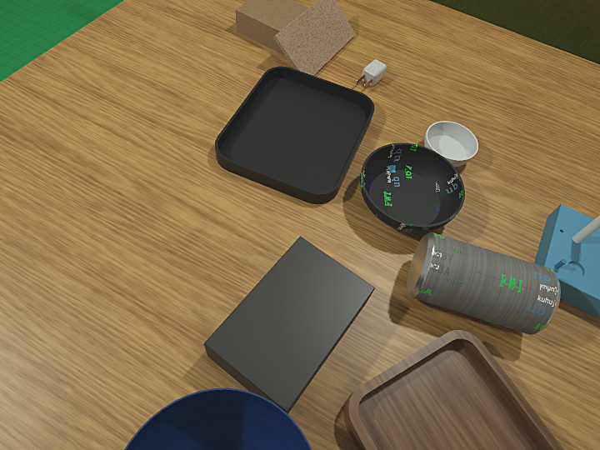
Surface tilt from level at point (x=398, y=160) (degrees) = 56 degrees
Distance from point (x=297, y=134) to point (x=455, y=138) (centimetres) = 20 cm
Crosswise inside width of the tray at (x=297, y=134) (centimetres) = 15 cm
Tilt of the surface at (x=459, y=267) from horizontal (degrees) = 19 degrees
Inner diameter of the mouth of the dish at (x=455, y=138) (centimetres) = 6 cm
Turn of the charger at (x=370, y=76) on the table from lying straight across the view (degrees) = 51 degrees
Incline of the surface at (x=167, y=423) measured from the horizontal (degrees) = 72 degrees
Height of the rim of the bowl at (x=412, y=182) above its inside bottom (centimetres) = 3 cm
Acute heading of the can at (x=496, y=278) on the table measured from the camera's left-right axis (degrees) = 17 degrees
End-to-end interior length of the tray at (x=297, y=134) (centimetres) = 18 cm
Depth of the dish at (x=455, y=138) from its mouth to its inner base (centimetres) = 2 cm
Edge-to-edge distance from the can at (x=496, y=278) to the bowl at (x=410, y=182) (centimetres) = 1 cm
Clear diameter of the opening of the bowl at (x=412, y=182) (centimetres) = 11 cm
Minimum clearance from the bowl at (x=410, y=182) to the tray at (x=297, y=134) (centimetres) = 2 cm
